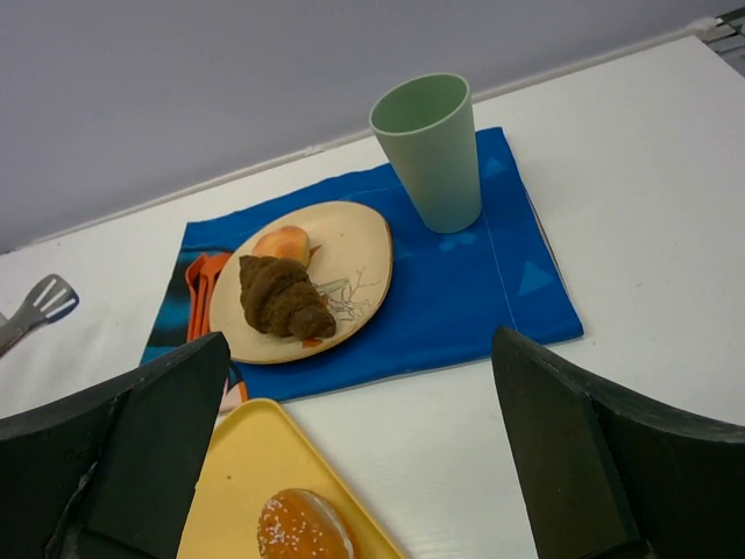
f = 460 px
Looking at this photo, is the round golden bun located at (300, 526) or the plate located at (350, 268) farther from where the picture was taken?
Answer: the plate
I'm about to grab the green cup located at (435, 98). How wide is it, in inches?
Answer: roughly 2.9 in
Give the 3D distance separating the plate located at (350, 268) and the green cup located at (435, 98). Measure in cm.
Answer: roughly 17.5 cm
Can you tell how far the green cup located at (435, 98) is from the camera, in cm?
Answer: roughly 40.8 cm
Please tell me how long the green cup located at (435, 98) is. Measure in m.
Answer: roughly 0.139 m
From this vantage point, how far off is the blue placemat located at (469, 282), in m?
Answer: roughly 0.401 m
